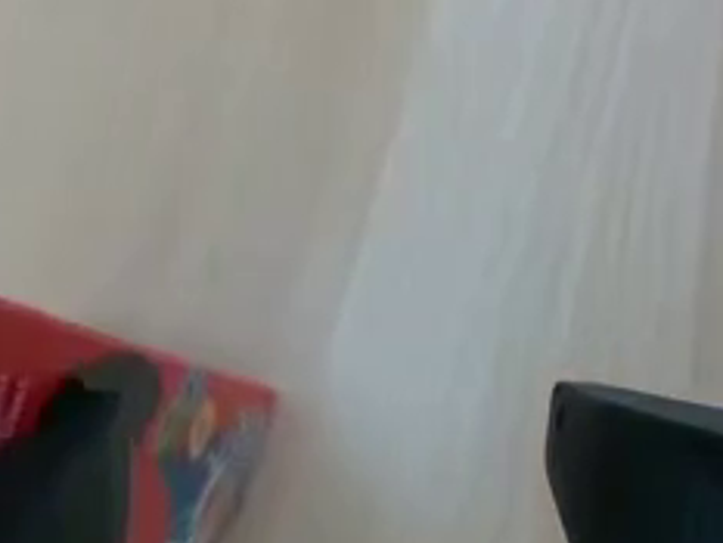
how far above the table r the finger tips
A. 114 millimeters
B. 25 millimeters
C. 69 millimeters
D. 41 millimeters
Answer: C
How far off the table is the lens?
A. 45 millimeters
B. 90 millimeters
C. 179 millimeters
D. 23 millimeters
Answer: C
